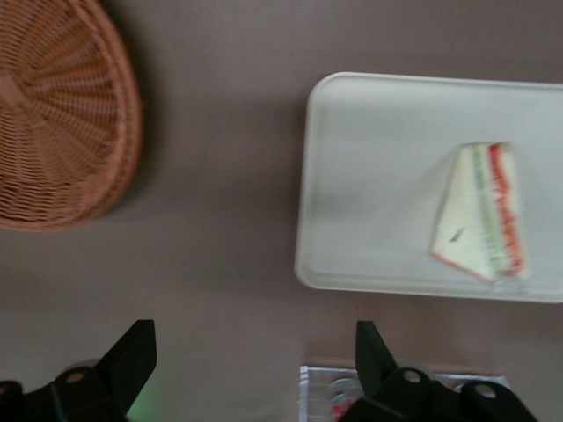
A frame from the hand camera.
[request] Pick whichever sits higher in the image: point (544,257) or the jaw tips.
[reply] point (544,257)
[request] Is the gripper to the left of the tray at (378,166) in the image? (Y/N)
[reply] Y
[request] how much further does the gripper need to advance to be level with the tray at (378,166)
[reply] 23.0 centimeters
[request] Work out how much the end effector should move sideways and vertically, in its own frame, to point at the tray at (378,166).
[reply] right: 11.9 centimeters, up: 7.0 centimeters
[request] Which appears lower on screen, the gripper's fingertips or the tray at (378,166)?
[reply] the gripper's fingertips
